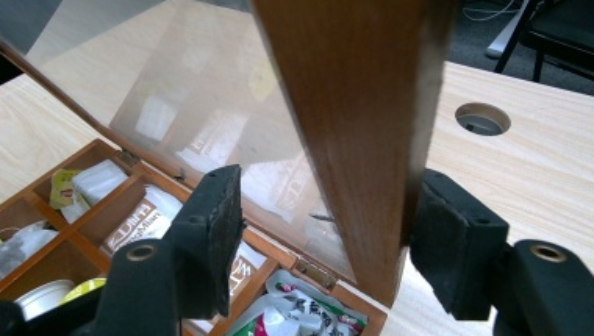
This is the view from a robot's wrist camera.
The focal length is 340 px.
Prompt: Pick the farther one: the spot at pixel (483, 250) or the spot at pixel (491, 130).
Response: That would be the spot at pixel (491, 130).

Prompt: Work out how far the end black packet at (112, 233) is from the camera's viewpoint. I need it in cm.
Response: This photo doesn't show any end black packet.

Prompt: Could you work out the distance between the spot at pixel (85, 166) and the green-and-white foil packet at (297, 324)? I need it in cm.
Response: About 21.3 centimetres.

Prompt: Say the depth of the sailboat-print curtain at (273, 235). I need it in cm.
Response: This photo doesn't show any sailboat-print curtain.

